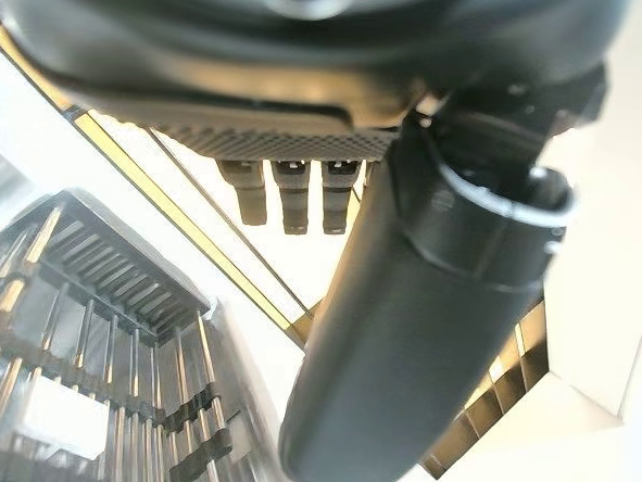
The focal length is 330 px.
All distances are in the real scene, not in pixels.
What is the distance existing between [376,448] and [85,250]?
1.421 feet

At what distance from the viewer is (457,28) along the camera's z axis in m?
0.046

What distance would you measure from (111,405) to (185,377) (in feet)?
0.297

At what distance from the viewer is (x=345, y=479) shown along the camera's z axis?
0.081 metres

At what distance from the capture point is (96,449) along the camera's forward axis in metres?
0.255

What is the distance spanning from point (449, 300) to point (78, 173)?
0.477 m

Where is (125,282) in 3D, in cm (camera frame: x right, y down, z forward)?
(-24.8, 5.4, 42.8)

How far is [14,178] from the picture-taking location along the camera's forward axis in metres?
0.365

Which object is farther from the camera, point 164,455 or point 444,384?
point 164,455

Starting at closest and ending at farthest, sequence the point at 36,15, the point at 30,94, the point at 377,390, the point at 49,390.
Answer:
the point at 36,15 < the point at 377,390 < the point at 49,390 < the point at 30,94

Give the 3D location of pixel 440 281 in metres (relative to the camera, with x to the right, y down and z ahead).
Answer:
(0.020, 0.007, 0.054)

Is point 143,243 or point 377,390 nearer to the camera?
point 377,390

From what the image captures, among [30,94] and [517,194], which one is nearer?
[517,194]

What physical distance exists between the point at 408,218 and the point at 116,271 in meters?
0.455

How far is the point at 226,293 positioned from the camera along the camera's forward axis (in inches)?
22.28

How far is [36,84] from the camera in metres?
0.411

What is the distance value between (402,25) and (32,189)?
0.462 meters

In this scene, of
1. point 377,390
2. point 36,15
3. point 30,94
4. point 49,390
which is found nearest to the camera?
point 36,15

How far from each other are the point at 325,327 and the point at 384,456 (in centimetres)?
3.4

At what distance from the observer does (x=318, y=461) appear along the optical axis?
0.080 m

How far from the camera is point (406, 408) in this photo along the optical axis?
0.066 meters

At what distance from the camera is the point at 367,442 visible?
0.073 meters

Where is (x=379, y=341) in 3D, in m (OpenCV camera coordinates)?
(0.011, 0.019, 0.061)
